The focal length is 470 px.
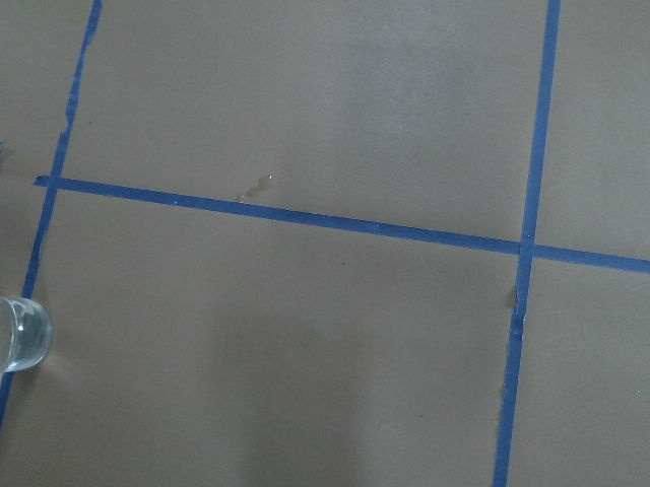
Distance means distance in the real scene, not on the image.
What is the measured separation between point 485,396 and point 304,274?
6.64 inches

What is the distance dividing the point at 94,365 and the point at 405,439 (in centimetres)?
25.8

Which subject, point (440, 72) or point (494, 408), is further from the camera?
point (440, 72)

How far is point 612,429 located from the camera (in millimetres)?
348

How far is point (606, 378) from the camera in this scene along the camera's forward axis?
353 mm

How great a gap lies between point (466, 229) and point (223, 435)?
9.95 inches

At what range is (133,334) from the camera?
1.273 feet

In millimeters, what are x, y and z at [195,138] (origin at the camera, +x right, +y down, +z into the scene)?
(-113, -89, 405)

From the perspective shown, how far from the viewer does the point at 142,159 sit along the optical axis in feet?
1.334

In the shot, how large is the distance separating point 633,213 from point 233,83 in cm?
34.4

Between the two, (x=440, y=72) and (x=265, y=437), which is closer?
(x=265, y=437)

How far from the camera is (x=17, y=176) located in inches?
16.34

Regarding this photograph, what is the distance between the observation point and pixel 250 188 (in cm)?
39.5

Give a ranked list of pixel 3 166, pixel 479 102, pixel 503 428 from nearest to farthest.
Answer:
pixel 503 428
pixel 479 102
pixel 3 166

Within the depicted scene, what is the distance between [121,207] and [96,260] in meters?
0.049

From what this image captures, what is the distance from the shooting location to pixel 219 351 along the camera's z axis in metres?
0.380

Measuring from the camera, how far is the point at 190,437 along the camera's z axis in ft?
1.224

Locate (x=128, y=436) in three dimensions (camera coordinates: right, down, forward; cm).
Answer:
(-15.9, 15.7, 37.7)

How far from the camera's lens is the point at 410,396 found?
36.3 cm

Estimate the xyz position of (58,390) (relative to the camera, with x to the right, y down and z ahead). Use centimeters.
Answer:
(-22.1, 12.3, 38.7)

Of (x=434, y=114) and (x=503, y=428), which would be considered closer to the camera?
(x=503, y=428)

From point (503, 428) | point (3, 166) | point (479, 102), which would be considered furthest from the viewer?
point (3, 166)

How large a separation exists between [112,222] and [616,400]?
426 mm
